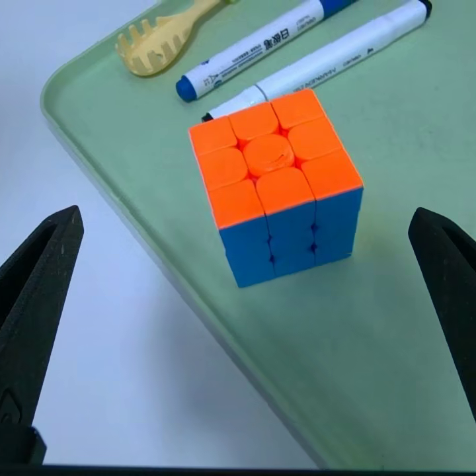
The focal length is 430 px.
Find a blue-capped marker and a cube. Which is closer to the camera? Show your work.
Blue-capped marker: at (244, 53), depth ~ 26.3 cm
Cube: at (281, 180), depth ~ 15.9 cm
Compare the depths: 15.9 < 26.3
Closer to the camera: cube
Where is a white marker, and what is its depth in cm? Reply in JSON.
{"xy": [367, 40], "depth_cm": 24.7}
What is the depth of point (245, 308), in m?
0.20
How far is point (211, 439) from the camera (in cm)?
17.9
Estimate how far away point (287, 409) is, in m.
0.18
